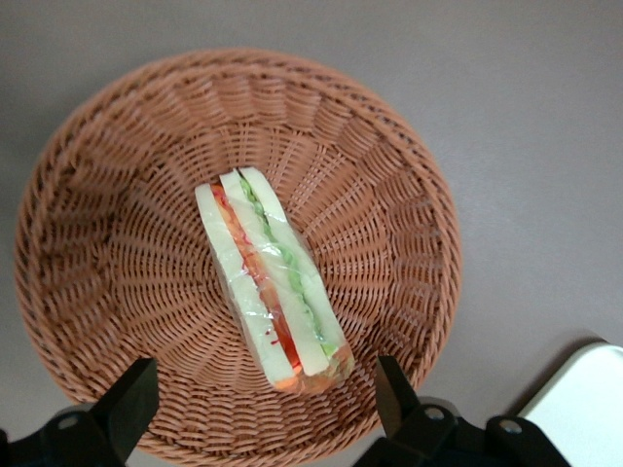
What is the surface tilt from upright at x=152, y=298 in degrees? 89°
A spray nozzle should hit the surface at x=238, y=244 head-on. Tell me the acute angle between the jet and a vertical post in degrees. 51°
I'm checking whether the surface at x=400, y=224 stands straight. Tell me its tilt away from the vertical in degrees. 29°
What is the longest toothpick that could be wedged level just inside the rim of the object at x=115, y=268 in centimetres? 27.1 centimeters
